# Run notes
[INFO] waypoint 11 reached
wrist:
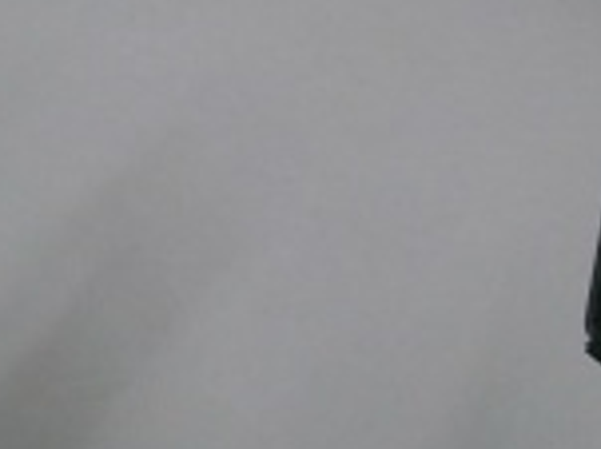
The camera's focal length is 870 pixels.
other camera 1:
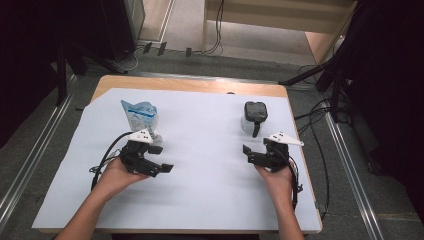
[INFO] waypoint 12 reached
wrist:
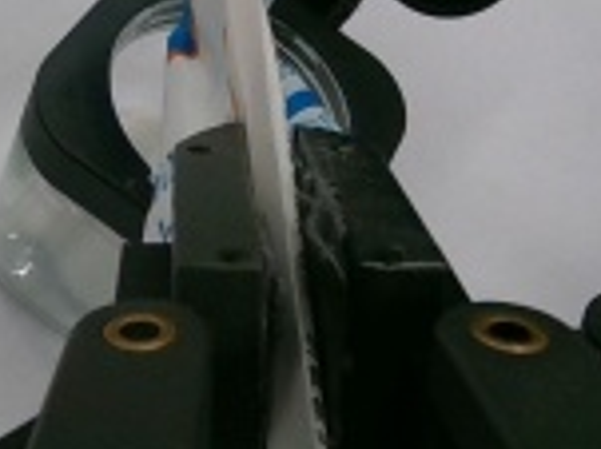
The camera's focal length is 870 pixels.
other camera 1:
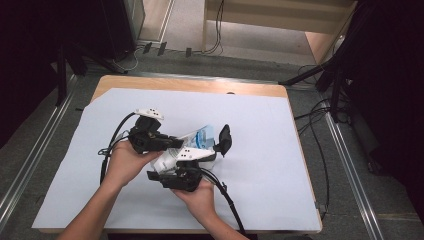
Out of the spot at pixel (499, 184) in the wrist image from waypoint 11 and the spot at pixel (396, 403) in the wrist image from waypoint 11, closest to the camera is the spot at pixel (396, 403) in the wrist image from waypoint 11.
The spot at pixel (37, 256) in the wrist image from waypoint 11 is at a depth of 15.6 cm.
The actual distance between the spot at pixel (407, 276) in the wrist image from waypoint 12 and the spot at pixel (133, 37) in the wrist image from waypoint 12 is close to 11.8 cm.
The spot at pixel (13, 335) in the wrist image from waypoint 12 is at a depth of 22.4 cm.
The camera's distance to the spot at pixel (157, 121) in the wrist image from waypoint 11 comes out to 17.9 cm.
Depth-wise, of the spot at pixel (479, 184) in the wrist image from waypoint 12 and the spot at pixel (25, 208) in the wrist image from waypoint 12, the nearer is the spot at pixel (25, 208) in the wrist image from waypoint 12.
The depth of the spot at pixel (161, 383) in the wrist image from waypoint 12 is 6.8 cm.
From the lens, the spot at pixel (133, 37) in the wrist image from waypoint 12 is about 18.2 cm away.
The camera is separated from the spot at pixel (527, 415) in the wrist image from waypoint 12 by 6.7 cm.
